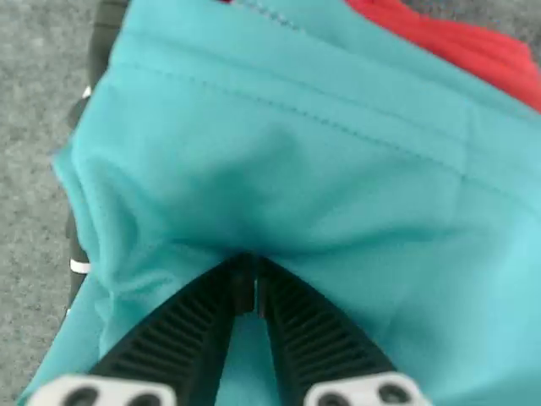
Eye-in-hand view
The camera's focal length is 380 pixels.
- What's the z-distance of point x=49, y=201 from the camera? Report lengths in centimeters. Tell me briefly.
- The estimated depth of point x=49, y=201 from the camera is 15.6 centimeters.
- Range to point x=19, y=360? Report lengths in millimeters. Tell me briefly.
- The camera is separated from point x=19, y=360 by 170 millimeters.
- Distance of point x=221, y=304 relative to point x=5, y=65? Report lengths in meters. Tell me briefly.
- Point x=5, y=65 and point x=221, y=304 are 0.125 meters apart.
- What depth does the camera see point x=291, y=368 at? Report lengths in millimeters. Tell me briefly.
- Point x=291, y=368 sits 85 millimeters from the camera.
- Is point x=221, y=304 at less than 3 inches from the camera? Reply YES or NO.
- NO
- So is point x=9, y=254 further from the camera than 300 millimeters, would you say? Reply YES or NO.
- NO
